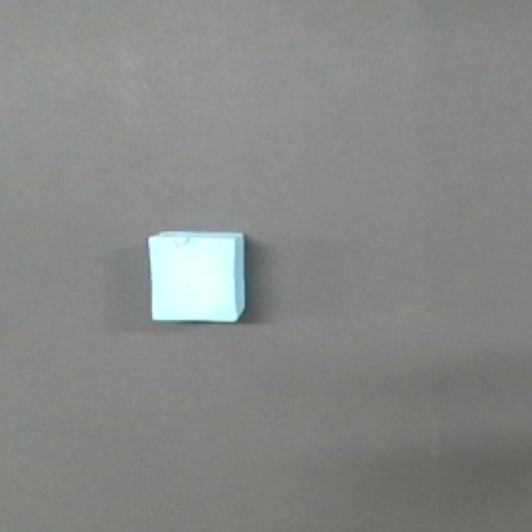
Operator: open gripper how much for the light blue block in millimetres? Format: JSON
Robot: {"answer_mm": 64}
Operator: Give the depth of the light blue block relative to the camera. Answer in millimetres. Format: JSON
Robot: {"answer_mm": 522}
